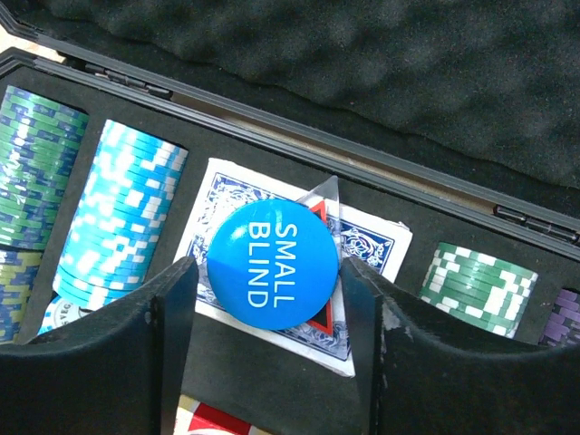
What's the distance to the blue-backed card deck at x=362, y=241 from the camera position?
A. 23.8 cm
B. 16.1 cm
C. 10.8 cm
B
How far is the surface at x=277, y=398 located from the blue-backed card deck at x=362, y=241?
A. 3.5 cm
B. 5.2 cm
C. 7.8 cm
C
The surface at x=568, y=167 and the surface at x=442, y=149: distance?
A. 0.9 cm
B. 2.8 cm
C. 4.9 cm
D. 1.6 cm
C
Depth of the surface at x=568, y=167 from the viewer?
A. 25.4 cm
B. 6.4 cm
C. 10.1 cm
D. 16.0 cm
D
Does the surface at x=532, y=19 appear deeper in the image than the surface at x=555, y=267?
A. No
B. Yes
A
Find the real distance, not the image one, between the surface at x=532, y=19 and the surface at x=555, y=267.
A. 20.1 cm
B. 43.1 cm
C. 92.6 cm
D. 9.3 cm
D
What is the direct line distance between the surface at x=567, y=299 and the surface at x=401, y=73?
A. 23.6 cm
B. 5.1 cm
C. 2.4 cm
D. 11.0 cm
D
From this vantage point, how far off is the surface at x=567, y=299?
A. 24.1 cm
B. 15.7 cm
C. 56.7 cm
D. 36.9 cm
B
